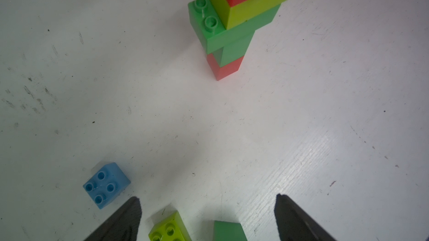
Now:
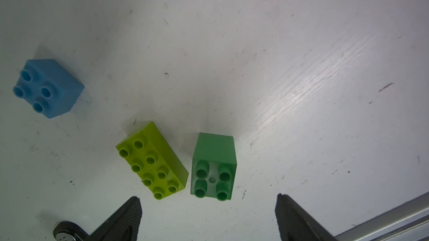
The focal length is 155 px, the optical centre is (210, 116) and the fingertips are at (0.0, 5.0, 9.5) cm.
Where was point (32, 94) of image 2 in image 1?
[97, 189]
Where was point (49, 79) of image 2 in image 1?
[115, 177]
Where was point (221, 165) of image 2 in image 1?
out of view
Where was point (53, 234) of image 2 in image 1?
out of view
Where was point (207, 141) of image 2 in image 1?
[221, 228]
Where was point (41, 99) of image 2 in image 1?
[101, 192]
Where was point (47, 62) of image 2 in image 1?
[112, 164]
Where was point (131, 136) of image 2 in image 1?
[164, 224]
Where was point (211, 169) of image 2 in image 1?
out of view
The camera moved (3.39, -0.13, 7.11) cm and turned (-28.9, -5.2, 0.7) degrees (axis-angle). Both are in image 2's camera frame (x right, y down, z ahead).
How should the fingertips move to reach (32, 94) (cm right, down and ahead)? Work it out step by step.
Same point in image 1: (97, 189)
Lens distortion: small
Corrected for the turn = (97, 189) rotated by (28.9, 5.2, -0.7) degrees = (127, 106)
Shift in x = 127 - 32 = 95 px
Pixels from centre = 127 - 210 = -83 px
Depth = (focal length * move right - pixels from centre * move ahead) / shift = (155 * 3.39 - (-83) * 7.11) / 95 = (525.45 - (-590.13)) / 95 = 1115.58 / 95 = 11.7 cm
Right of the camera = (x - centre x) * depth / focal length = (32 - 210) * 11.7 / 155 = -13.4 cm
Down from the camera = (y - centre y) * depth / focal length = (94 - 116) * 11.7 / 155 = -1.7 cm
From the fingertips = (right, down, depth) - fingertips = (-13.4, -1.7, 11.7) - (0.0, 5.0, 9.5) = (-13.4, -6.7, 2.2) cm
Between the fingers? no
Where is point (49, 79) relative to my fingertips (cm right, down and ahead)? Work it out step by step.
Same point in image 1: (115, 177)
Lens distortion: small
Corrected for the turn = (115, 177) rotated by (28.9, 5.2, -0.7) degrees = (139, 96)
Shift in x = 139 - 49 = 90 px
Pixels from centre = 139 - 210 = -71 px
Depth = (focal length * move right - pixels from centre * move ahead) / shift = (155 * 3.39 - (-71) * 7.11) / 90 = (525.45 - (-504.81)) / 90 = 1030.26 / 90 = 11.4 cm
Right of the camera ≈ -11.9 cm
Down from the camera ≈ -2.5 cm
From the fingertips = (right, down, depth) - fingertips = (-11.9, -2.5, 11.4) - (0.0, 5.0, 9.5) = (-11.9, -7.5, 1.9) cm
Between the fingers? no
